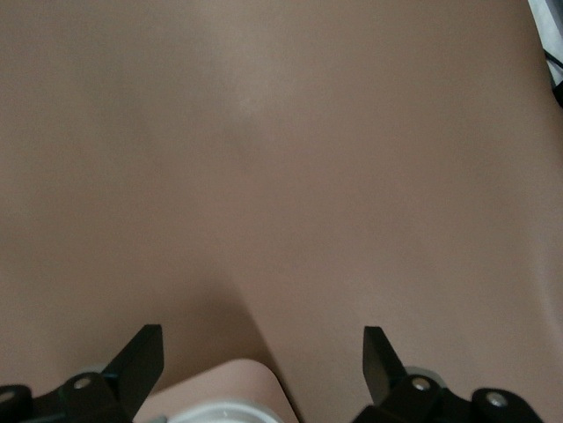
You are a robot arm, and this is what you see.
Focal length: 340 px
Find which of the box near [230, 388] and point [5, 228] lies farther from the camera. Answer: point [5, 228]
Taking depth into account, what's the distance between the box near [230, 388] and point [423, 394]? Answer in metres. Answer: approx. 0.273 m
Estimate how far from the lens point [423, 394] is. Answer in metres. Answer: approx. 0.099 m
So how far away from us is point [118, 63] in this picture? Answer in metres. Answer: approx. 0.403 m
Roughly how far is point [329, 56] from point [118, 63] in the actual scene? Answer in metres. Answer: approx. 0.252 m
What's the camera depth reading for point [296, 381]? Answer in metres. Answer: approx. 0.418 m
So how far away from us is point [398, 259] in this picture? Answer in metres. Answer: approx. 0.413 m
